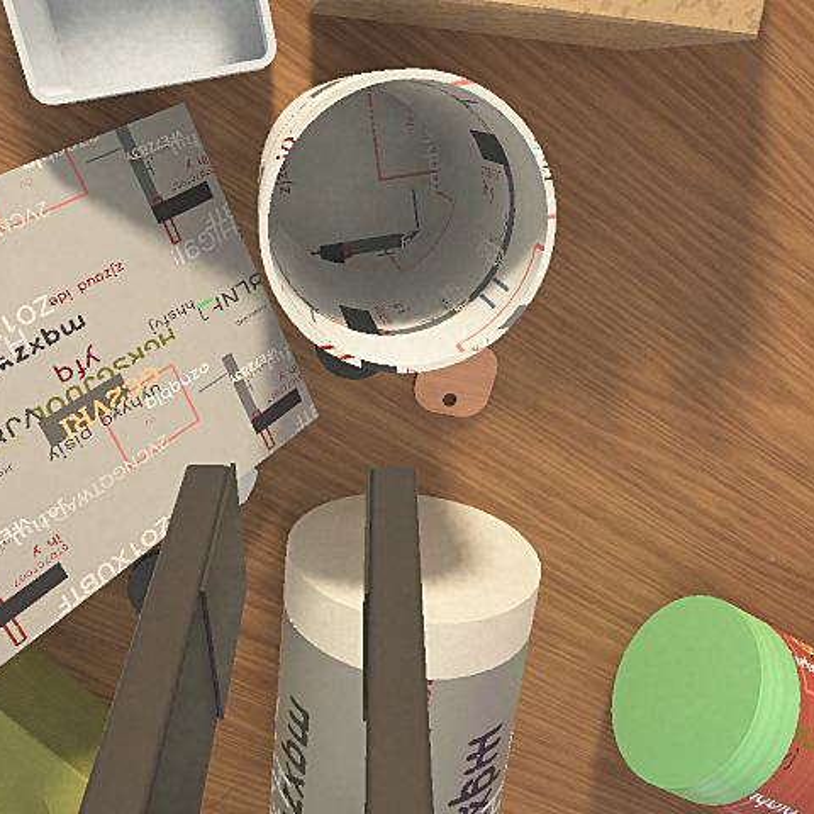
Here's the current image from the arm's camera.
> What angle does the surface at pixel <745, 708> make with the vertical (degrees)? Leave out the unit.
0
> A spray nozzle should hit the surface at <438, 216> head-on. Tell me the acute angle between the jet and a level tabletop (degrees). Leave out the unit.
2
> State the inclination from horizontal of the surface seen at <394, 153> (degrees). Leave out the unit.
0
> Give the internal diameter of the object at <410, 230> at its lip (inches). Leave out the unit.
2
